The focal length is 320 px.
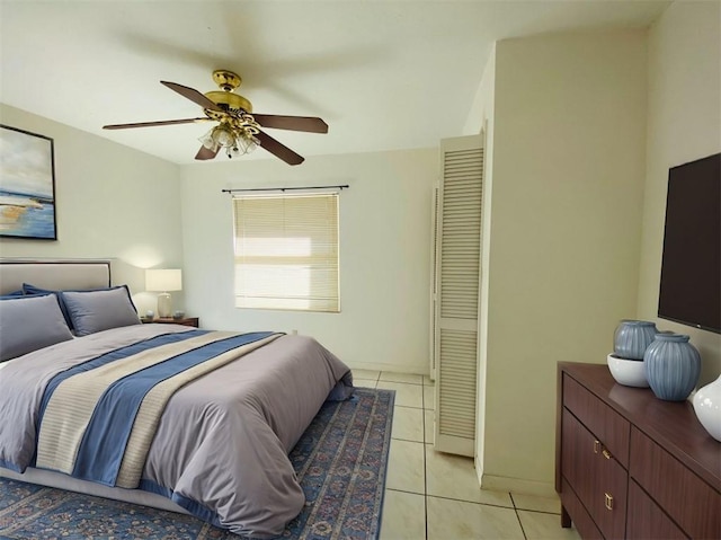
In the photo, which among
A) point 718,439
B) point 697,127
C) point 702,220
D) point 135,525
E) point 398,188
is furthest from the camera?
point 398,188

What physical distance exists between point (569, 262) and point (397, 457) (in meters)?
1.64

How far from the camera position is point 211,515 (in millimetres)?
1509

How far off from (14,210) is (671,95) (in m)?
4.44

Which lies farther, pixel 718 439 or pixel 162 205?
pixel 162 205

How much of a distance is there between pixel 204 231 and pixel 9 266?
1856 millimetres

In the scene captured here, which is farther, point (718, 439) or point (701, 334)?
point (701, 334)

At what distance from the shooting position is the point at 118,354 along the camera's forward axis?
2145 mm

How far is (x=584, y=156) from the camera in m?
1.70

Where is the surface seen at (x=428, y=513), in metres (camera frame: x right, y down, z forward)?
(0.36, 1.28, 1.68)

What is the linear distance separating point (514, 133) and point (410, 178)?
187 centimetres

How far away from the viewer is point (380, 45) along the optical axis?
183cm

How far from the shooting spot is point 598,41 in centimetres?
167

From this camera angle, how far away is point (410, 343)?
3666 millimetres

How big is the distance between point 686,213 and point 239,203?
13.2 ft

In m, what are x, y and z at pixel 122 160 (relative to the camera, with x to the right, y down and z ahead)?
(-2.59, -1.19, 3.48)

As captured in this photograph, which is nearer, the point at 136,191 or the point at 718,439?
the point at 718,439

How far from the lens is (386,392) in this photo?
3137 mm

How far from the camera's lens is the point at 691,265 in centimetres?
110

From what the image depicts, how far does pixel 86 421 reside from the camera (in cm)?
163

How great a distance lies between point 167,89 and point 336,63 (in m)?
1.28

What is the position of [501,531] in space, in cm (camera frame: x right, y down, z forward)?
(69, 128, 157)

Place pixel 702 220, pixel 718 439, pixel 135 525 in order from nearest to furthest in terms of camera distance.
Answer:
pixel 718 439 → pixel 702 220 → pixel 135 525
